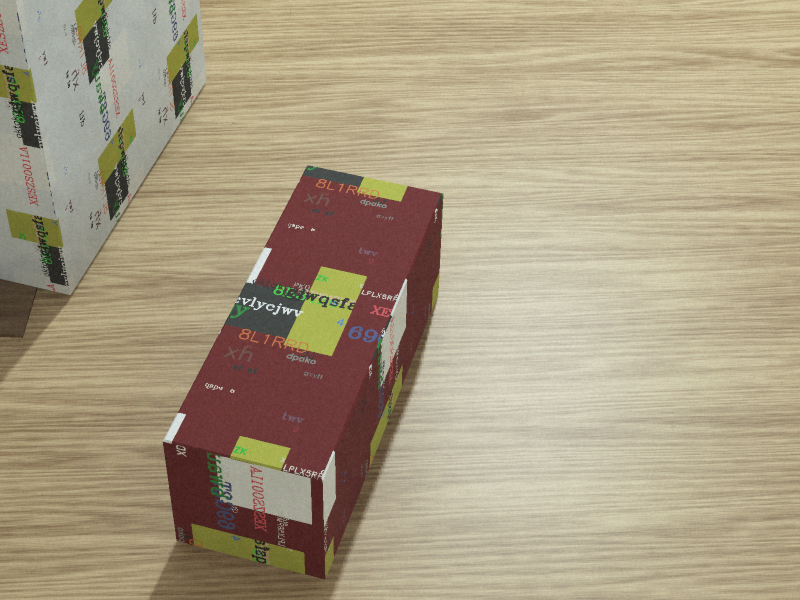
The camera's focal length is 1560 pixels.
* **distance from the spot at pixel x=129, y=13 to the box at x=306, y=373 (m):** 0.246
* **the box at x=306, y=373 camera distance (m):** 0.702
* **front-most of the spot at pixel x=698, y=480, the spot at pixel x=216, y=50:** spot at pixel x=698, y=480
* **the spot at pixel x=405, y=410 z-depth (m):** 0.785
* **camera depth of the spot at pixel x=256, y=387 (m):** 0.696
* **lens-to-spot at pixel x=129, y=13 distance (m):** 0.829
